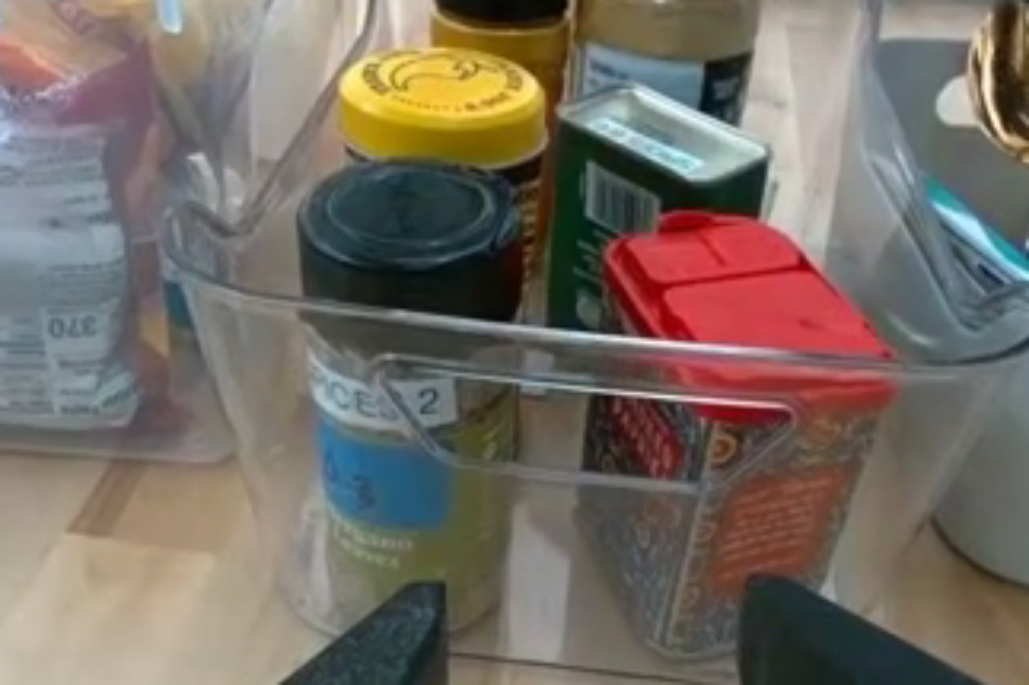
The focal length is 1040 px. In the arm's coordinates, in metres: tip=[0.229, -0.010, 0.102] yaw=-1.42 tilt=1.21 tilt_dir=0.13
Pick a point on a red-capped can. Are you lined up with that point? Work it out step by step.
Red-capped can: at (740, 304)
Where the gripper would land if it went straight down: below the picture
Gap right in the picture ≈ 0.041 m
Gap up in the picture ≈ 0.111 m
Picture right, in the arm's axes = (cos(yaw), sin(yaw)) = (cos(-1.42), sin(-1.42)) = (0.150, -0.989)
Picture up, in the arm's axes = (-sin(yaw), cos(yaw)) = (0.989, 0.150)
Move = gap right × picture right + gap up × picture up = 0.041 × (0.150, -0.989) + 0.111 × (0.989, 0.150) = (0.116, -0.024) m
Goal = tip + move = (0.229, -0.010) + (0.116, -0.024) = (0.345, -0.034) m
Distance to move = √(0.116² + (-0.024)²) = 0.118 m
Lined up (within 0.02 m)? 0.118 ≥ 0.02, so no
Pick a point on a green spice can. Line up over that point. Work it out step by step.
Green spice can: at (661, 176)
Where the gripper would land if it went straight down: below the picture
Gap right in the picture ≈ 0.031 m
Gap up in the picture ≈ 0.170 m
Picture right, in the arm's axes = (cos(yaw), sin(yaw)) = (cos(-1.42), sin(-1.42)) = (0.150, -0.989)
Picture up, in the arm's axes = (-sin(yaw), cos(yaw)) = (0.989, 0.150)
Move = gap right × picture right + gap up × picture up = 0.031 × (0.150, -0.989) + 0.170 × (0.989, 0.150) = (0.173, -0.005) m
Goal = tip + move = (0.229, -0.010) + (0.173, -0.005) = (0.402, -0.015) m
Distance to move = √(0.173² + (-0.005)²) = 0.173 m
Lined up before the move (within 0.02 m)? 0.173 ≥ 0.02, so no
